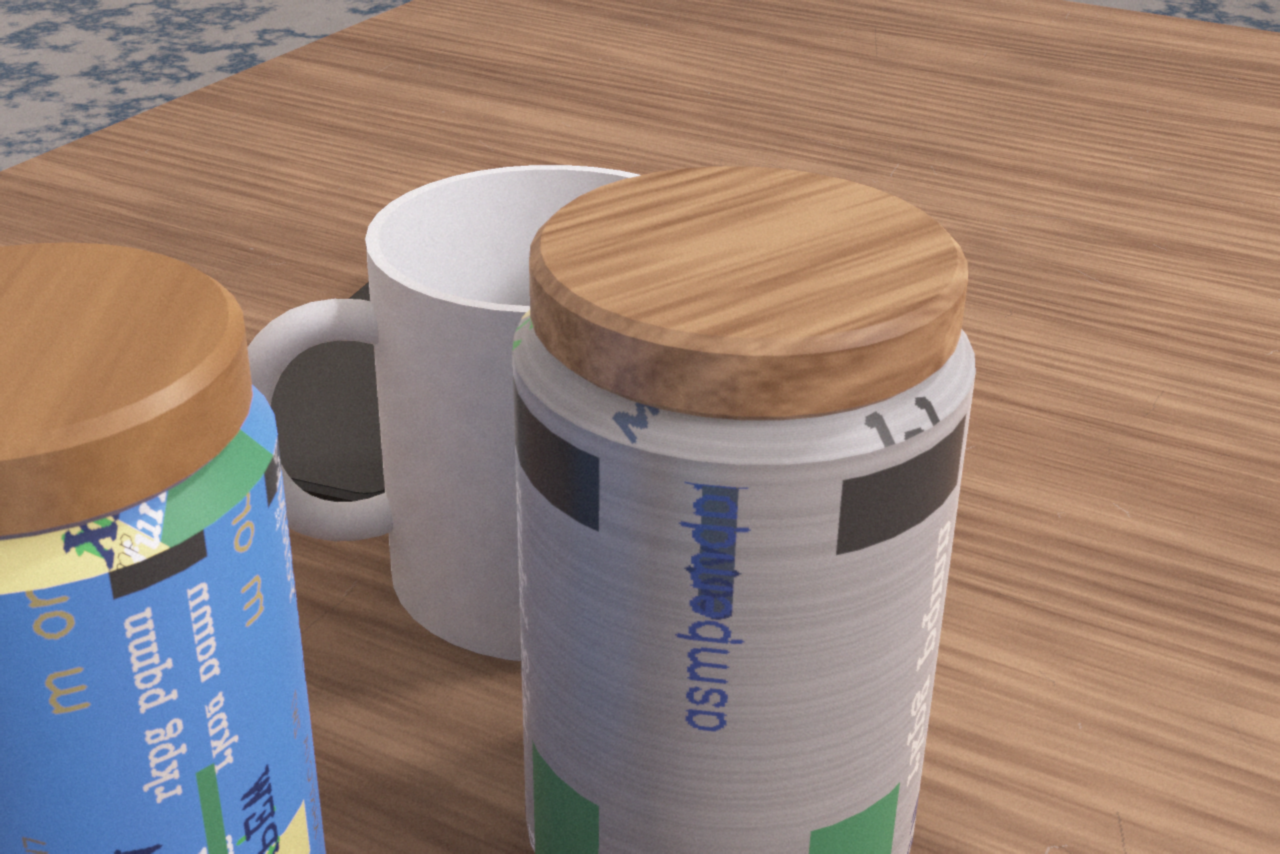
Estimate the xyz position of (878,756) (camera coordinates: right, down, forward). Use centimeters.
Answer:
(4.5, 6.2, 30.5)

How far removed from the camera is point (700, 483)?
0.866 ft

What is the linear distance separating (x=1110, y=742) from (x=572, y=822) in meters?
0.139

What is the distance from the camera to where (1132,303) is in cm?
58.5

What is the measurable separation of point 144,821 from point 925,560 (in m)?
0.137

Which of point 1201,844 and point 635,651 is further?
point 1201,844

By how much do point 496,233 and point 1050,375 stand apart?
205 mm

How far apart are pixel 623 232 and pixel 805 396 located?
0.170ft

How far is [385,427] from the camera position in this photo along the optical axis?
401 mm

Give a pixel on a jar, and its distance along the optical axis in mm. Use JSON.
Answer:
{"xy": [735, 512], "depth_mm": 266}

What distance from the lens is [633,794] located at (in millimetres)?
303

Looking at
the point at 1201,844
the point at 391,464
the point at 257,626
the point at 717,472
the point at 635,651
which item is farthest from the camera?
the point at 391,464

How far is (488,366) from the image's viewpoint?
1.197 feet

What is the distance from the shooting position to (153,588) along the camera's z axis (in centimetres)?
21.9

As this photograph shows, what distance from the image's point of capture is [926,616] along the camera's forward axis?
29.9cm

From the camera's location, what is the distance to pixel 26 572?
21.1 cm

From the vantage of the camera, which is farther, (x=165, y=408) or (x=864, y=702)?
(x=864, y=702)

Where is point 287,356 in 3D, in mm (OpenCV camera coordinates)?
(-83, -17, 384)
